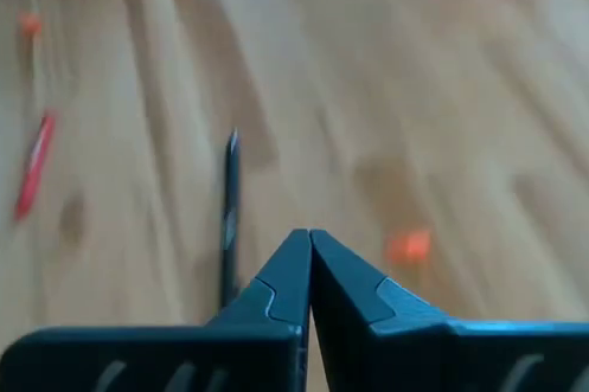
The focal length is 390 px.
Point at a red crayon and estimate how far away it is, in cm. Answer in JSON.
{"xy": [33, 164], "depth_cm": 28.0}
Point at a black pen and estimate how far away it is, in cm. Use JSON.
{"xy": [230, 207], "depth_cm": 25.4}
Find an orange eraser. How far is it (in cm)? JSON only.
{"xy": [409, 246], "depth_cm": 23.7}
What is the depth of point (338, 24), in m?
0.312
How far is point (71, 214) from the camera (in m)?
0.266
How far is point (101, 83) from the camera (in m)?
0.311
